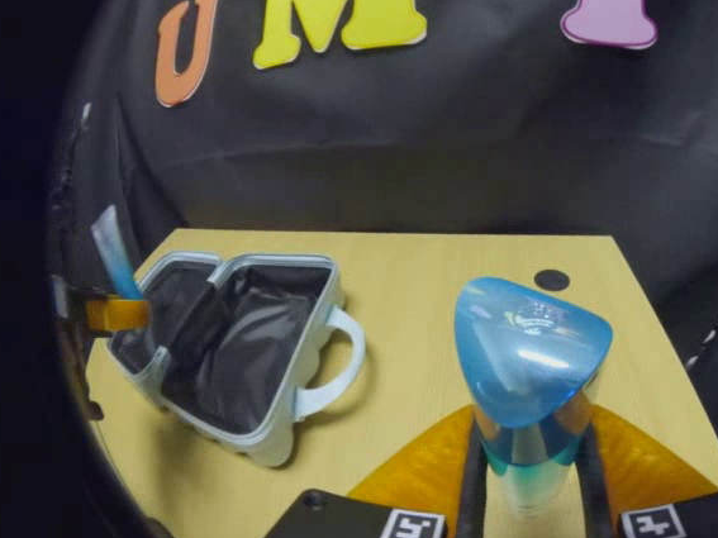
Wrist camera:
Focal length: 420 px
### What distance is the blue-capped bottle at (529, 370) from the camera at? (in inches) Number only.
3.2

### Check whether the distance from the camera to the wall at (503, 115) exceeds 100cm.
No.

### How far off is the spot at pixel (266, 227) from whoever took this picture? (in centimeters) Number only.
90.6

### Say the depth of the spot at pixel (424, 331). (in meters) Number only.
0.555

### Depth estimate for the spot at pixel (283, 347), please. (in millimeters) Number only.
546

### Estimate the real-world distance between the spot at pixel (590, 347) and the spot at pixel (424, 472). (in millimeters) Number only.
61

